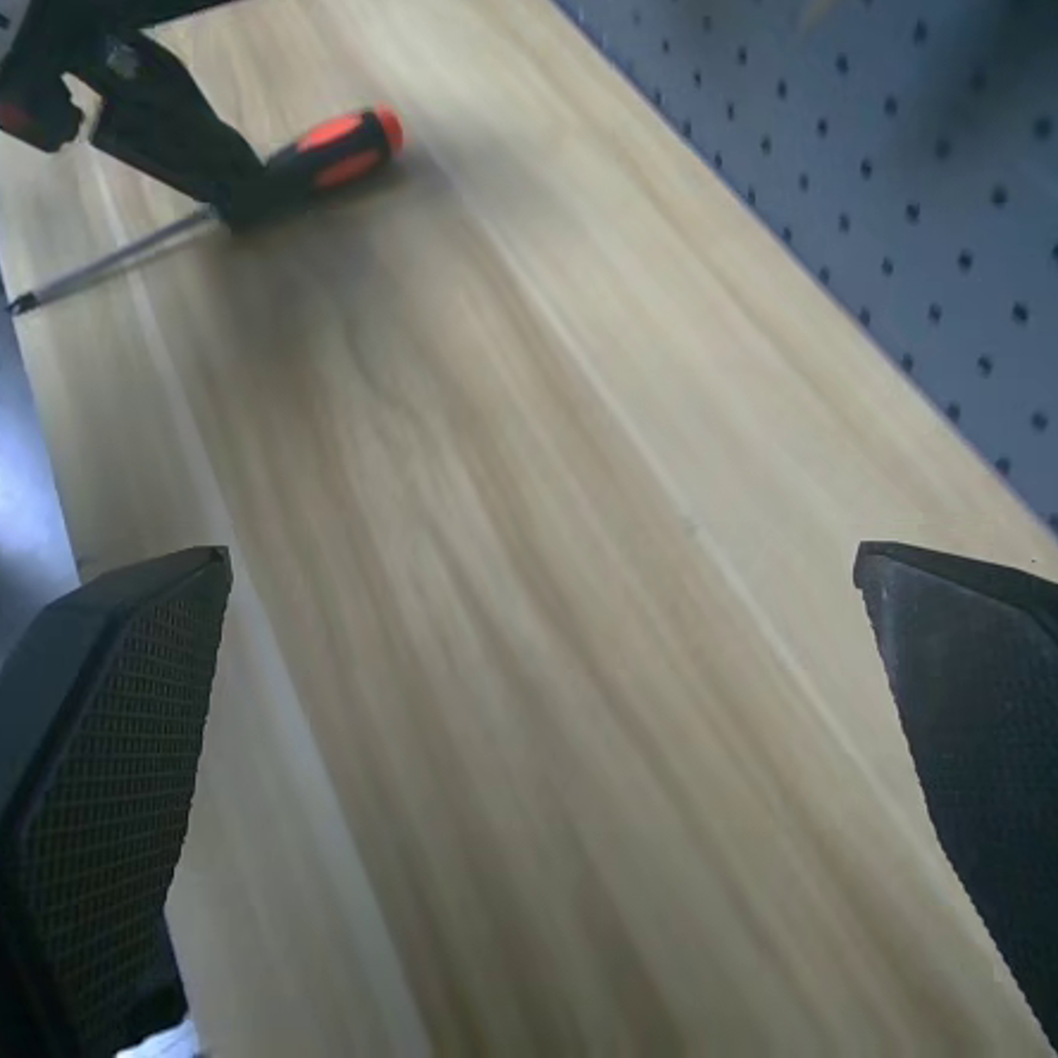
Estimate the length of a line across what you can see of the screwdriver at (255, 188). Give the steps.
Physical size: about 17.5 cm
Endpoints: (22, 293), (401, 124)
Apparent size = sqrt((401 - 22)^2 + (293 - 124)^2) = 415 px
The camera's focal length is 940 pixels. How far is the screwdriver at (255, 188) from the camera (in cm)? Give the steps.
Depth = focal length * physical size / apparent size = 940 * 17.5 / 415 = 39.6 cm
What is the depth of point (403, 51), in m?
0.463
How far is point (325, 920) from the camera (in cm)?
25.8
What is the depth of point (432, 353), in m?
0.357
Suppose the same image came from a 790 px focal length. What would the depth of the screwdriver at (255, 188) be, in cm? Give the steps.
Depth = focal length * physical size / apparent size = 790 * 17.5 / 415 = 33.3 cm
